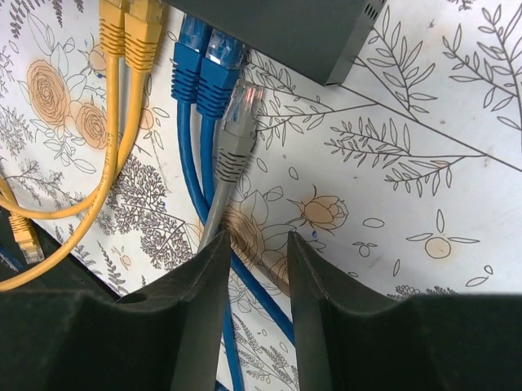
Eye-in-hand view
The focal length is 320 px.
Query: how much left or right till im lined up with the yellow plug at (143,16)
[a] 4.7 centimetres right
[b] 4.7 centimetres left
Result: [b]
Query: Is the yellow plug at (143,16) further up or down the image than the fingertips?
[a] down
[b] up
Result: [b]
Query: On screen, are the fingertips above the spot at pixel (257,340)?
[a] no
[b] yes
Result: [b]
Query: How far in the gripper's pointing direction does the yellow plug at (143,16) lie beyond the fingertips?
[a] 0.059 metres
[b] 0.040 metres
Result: [a]
